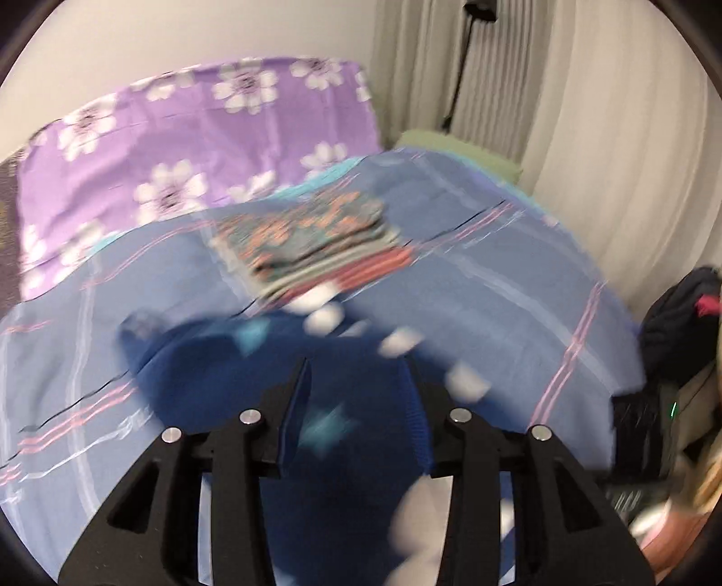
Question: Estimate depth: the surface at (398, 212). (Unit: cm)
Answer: 64 centimeters

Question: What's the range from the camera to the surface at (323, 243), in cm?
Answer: 35 centimeters

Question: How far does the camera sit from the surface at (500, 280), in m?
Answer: 0.41 meters

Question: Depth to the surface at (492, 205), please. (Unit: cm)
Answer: 67 centimeters

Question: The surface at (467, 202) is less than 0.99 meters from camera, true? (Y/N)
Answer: Y

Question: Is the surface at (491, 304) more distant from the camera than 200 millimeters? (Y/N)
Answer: Y

